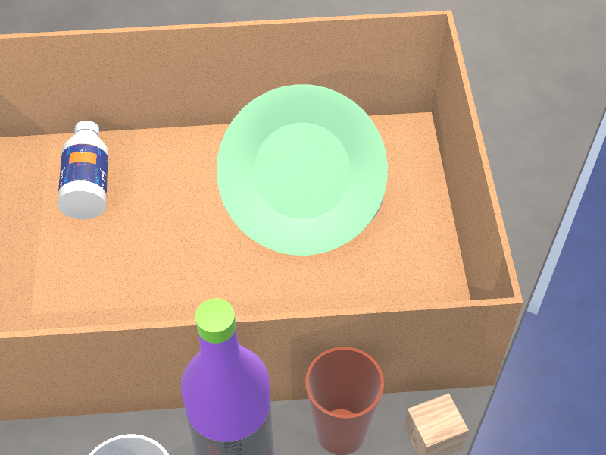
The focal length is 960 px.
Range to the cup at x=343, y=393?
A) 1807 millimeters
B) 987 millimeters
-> B) 987 millimeters
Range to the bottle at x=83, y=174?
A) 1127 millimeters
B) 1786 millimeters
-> A) 1127 millimeters
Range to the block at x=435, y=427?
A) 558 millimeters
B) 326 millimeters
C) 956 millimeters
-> C) 956 millimeters
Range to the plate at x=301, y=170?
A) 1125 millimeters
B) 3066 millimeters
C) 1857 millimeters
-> A) 1125 millimeters
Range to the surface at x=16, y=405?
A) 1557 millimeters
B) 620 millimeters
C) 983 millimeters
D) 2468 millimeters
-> C) 983 millimeters
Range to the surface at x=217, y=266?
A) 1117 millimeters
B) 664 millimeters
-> A) 1117 millimeters
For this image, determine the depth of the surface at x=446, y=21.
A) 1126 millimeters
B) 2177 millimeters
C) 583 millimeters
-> A) 1126 millimeters
